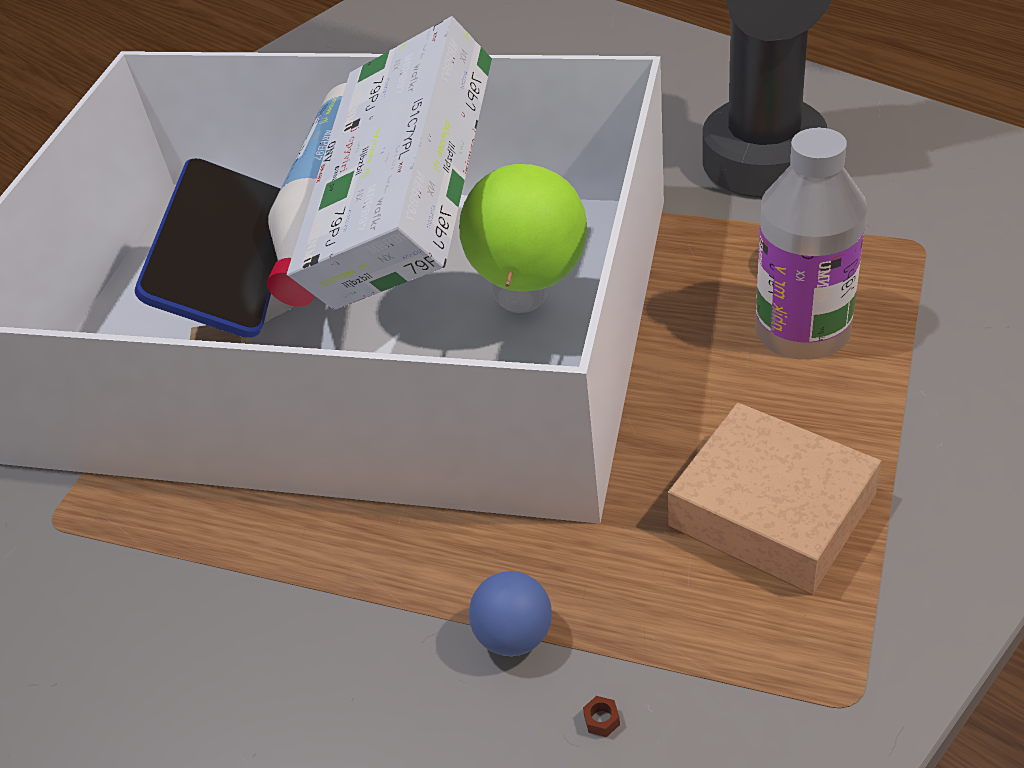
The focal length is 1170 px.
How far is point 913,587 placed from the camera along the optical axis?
610mm

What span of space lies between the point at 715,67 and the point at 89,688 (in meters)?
0.689

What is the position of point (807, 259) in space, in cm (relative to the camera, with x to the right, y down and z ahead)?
(17.1, -7.2, 67.7)

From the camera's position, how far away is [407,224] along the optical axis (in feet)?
2.080

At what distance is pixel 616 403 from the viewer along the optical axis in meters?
0.691

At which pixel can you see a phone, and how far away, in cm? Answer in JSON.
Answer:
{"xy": [213, 250], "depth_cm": 73.7}

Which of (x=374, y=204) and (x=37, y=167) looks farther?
(x=37, y=167)

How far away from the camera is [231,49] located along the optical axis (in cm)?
247.8

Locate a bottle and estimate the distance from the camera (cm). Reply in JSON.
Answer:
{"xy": [810, 250], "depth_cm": 67.2}

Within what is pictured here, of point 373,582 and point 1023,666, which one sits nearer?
point 373,582

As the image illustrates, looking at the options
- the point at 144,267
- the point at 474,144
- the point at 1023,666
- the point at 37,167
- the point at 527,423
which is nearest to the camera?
the point at 527,423

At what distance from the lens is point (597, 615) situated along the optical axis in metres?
0.619

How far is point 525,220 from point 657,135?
15.7 cm

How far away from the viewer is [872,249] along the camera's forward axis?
2.625ft

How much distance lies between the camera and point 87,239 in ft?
2.744

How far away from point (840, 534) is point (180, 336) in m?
0.462

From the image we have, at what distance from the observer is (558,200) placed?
698 millimetres

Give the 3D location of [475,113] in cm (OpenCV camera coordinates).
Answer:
(-2.2, -16.4, 71.0)

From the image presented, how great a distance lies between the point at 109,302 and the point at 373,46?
378 millimetres
